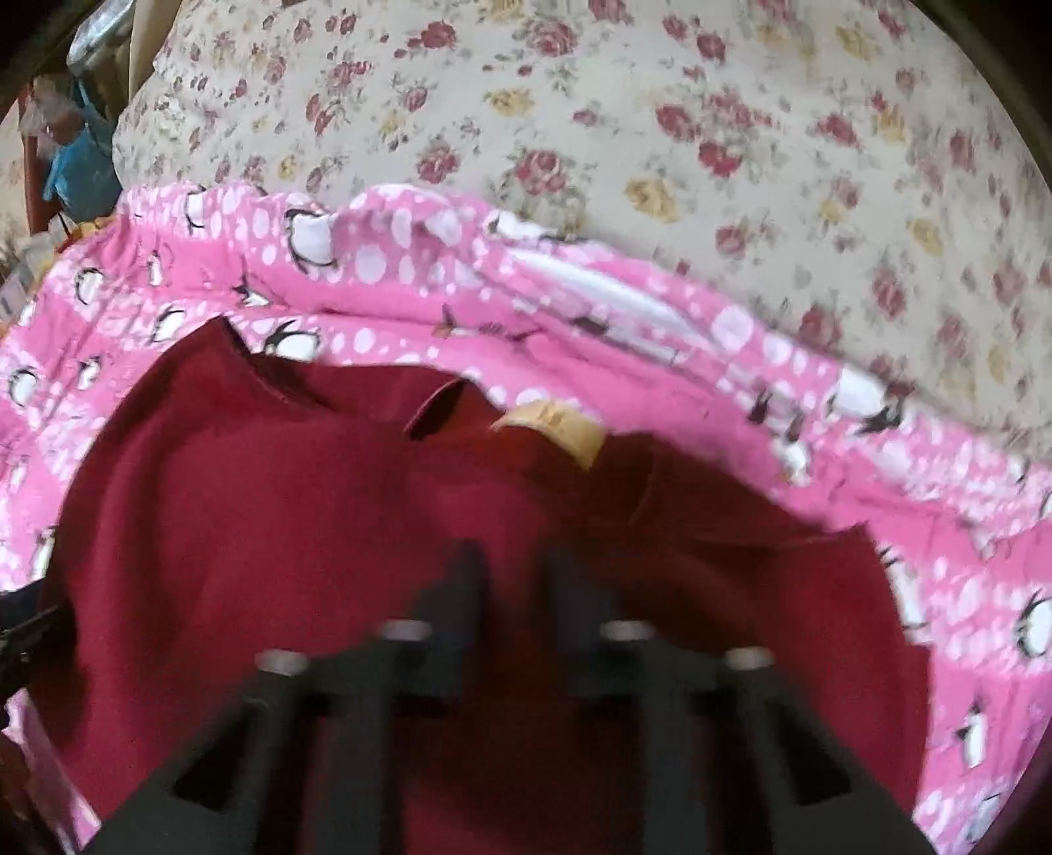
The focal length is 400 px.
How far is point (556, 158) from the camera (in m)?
0.165
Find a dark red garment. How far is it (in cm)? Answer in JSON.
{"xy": [250, 506], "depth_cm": 11.9}
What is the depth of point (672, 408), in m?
0.175
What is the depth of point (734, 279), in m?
0.152
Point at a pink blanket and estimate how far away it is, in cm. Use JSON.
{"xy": [407, 274], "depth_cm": 19.6}
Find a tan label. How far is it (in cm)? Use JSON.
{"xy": [557, 419], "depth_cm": 16.2}
